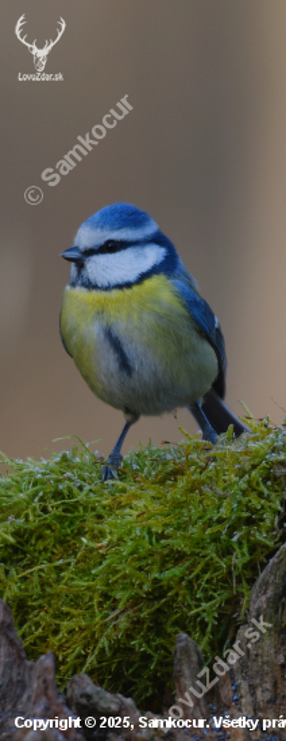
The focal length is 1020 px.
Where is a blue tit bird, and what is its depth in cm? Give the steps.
Pixel: (142, 325)
Opposite edges: (96, 214), (209, 441)
Apparent span = √((209 - 96)² + (441 - 214)²) = 254 px
Real span ≈ 7.4 cm
Distance = focal length · real span / apparent span = 1020 · 7.4 / 254 = 29.7 cm
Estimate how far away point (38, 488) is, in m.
0.25
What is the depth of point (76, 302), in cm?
29.9
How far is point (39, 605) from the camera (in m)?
0.23
